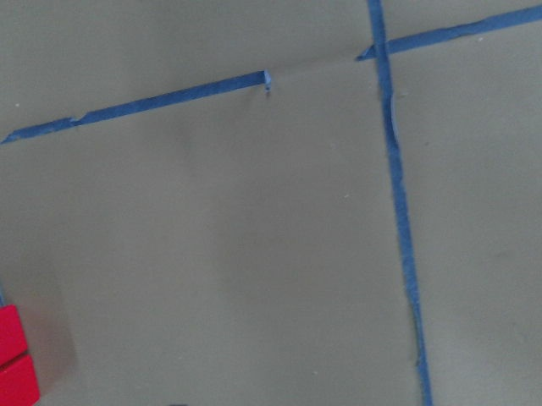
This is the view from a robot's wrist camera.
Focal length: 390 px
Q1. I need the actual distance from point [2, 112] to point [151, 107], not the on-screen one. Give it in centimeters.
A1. around 15.2 cm

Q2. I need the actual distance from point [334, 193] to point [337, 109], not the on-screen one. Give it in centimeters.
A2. around 6.7 cm

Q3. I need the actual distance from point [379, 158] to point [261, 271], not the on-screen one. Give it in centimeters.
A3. around 13.8 cm

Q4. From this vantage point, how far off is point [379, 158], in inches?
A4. around 12.2 in

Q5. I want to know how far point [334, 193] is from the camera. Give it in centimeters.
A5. around 32.0 cm

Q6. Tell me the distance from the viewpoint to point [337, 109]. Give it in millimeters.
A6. around 312 mm

